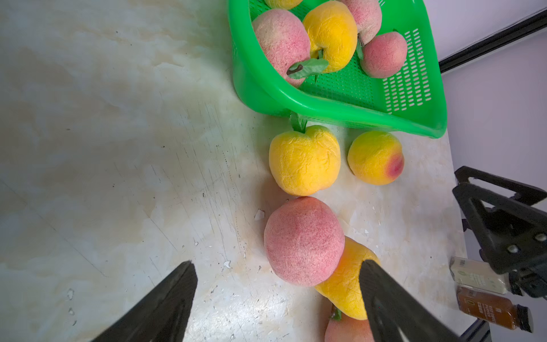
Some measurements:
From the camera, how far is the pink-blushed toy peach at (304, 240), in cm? 16.2
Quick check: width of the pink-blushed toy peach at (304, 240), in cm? 7.3
